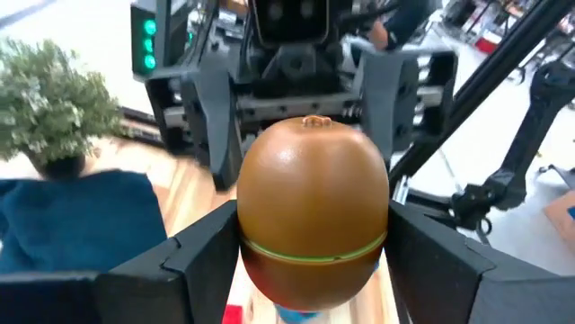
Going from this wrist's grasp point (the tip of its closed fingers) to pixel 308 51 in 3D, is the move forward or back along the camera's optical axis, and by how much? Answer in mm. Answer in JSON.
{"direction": "forward", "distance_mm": 75}

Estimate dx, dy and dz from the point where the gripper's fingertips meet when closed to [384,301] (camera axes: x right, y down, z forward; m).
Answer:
(0.164, 0.230, 0.416)

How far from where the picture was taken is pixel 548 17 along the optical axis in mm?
374

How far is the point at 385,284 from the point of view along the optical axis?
1.809 feet

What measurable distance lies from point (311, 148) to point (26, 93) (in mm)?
409

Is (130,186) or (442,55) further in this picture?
(130,186)

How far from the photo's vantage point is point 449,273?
6.9cm

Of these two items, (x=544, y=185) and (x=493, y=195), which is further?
(x=544, y=185)

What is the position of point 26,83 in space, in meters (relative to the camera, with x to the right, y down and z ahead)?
(-0.308, -0.095, 0.338)

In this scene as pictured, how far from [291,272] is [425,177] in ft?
8.630

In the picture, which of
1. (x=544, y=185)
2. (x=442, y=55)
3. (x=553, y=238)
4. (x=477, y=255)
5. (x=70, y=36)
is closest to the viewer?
(x=477, y=255)

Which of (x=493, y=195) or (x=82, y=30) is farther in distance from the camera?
(x=82, y=30)

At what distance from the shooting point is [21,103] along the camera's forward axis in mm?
340

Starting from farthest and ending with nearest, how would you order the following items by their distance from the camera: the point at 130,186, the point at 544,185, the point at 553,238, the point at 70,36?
the point at 544,185, the point at 553,238, the point at 70,36, the point at 130,186

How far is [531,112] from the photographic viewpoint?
1.892 ft

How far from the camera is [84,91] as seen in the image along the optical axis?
1.256 ft

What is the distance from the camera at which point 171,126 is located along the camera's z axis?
19.7 cm

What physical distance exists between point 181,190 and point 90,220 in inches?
5.97

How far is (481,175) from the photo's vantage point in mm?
2784

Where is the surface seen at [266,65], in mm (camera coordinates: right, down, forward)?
(-15, -65, 192)

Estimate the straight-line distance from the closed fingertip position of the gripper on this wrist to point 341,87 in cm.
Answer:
10.8

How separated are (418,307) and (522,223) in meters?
3.186

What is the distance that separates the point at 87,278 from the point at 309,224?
5.7cm

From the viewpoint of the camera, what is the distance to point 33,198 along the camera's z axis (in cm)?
42.1

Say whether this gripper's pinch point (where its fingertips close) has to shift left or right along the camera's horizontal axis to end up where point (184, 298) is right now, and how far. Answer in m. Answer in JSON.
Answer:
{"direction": "left", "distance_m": 0.032}

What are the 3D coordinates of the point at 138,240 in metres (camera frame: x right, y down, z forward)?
(-0.233, 0.118, 0.449)

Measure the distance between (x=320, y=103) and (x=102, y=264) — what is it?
395 mm
